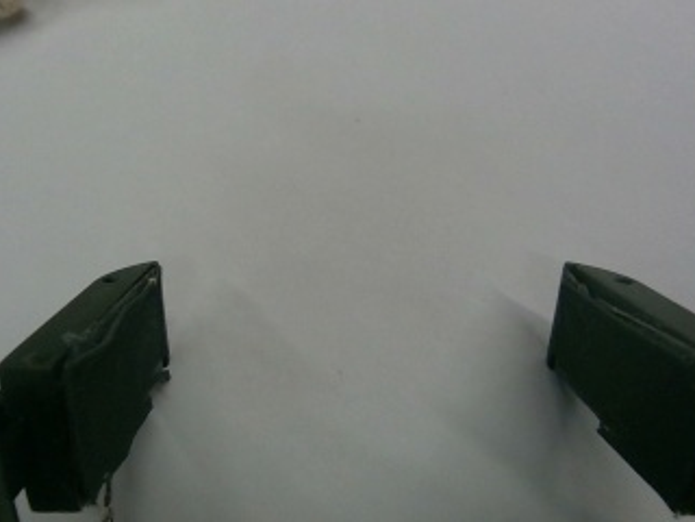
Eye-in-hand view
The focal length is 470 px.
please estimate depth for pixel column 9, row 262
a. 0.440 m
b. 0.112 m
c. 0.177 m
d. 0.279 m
b.
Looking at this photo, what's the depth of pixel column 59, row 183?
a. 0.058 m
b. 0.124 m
b.
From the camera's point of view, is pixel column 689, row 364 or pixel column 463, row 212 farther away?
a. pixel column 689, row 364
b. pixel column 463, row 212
b.
